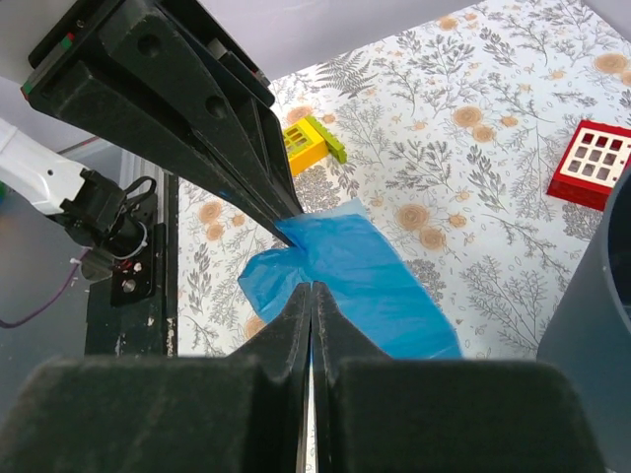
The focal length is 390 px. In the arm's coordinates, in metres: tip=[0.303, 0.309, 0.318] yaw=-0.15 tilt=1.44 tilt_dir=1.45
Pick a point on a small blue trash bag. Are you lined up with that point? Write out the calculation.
Small blue trash bag: pixel (340, 251)
Where the gripper would land, going straight down: (389, 411)
Error right in the picture ≈ 0.006 m, after correcting for the viewing angle (in raw pixels, the point is left of the landing spot)
Error up in the picture ≈ 0.031 m
Picture right, in the arm's axes = (cos(yaw), sin(yaw)) = (cos(-0.15), sin(-0.15)) = (0.989, -0.149)
Picture up, in the arm's axes = (-sin(yaw), cos(yaw)) = (0.149, 0.989)
Move = error right * picture right + error up * picture up = 0.006 * (0.989, -0.149) + 0.031 * (0.149, 0.989) = (0.011, 0.030) m
Target = tip + move = (0.303, 0.309) + (0.011, 0.030) = (0.314, 0.339) m
Distance to move = sqrt(0.011^2 + 0.030^2) = 0.032 m
Lined up (within 0.02 m)? 0.032 >= 0.02, so no
